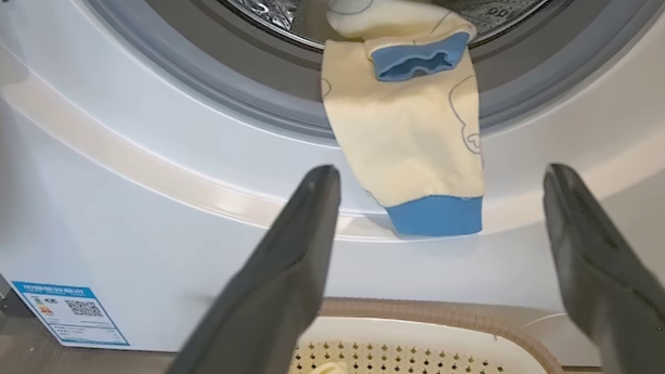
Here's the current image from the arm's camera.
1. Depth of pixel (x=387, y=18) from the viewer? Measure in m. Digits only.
0.387
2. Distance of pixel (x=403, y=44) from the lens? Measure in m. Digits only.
0.359
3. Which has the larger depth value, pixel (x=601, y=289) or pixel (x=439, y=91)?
pixel (x=439, y=91)
